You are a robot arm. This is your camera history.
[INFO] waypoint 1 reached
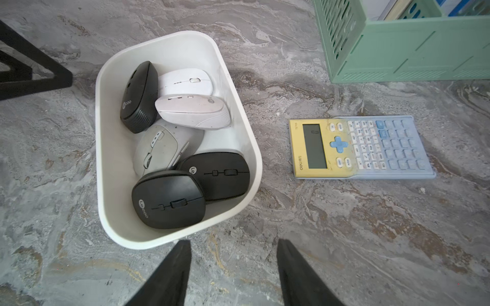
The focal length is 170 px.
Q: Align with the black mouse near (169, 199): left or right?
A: Should be left.
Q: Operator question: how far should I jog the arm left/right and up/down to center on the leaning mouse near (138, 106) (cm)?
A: Jog 12.5 cm to the left and 3.7 cm up.
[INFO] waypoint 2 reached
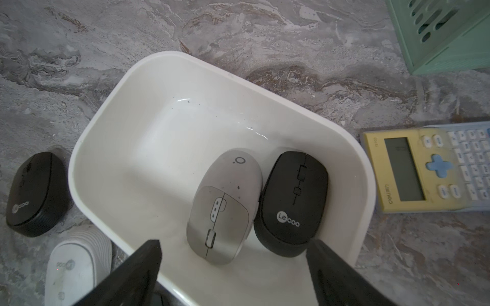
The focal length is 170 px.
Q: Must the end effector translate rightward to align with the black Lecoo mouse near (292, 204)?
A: Yes
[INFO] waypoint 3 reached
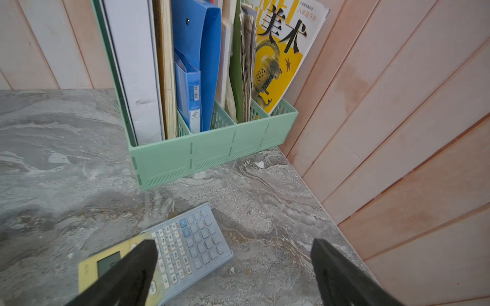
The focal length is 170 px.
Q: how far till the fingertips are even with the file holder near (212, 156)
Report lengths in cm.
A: Estimated 21.5 cm.
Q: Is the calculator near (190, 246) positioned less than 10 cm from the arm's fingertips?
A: No
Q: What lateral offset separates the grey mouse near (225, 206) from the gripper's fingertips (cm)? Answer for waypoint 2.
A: Close to 1.0 cm to the left.
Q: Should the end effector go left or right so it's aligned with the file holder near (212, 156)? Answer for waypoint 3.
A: From what I can see, left.
